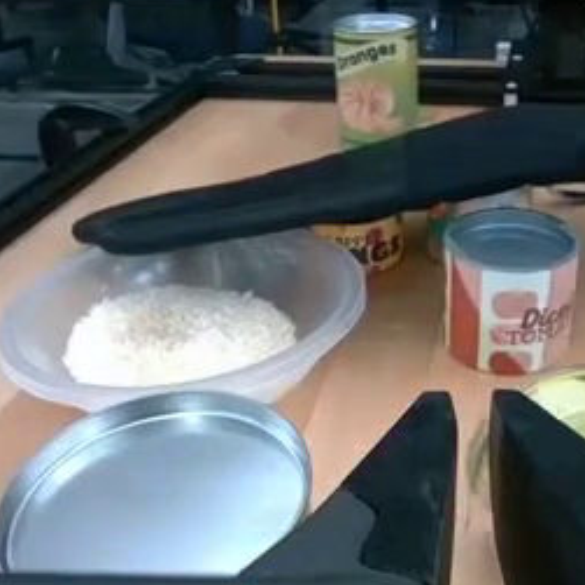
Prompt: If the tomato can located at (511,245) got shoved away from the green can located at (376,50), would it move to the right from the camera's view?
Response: Yes.

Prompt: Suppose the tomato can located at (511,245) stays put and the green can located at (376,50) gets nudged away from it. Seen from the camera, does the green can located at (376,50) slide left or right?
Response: Left.

